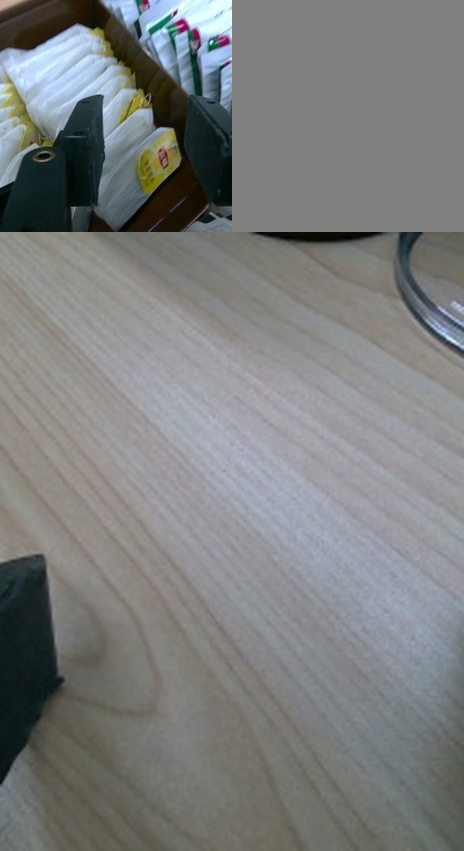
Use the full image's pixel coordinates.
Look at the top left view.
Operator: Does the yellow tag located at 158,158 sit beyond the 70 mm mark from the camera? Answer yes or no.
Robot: yes
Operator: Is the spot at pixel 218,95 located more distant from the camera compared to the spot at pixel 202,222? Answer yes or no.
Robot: yes
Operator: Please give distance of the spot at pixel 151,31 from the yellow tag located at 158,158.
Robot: 70 mm
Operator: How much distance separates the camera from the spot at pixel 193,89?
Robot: 140 mm
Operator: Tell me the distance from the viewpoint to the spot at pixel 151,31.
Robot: 139 mm
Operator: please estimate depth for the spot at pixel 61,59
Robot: 140 mm
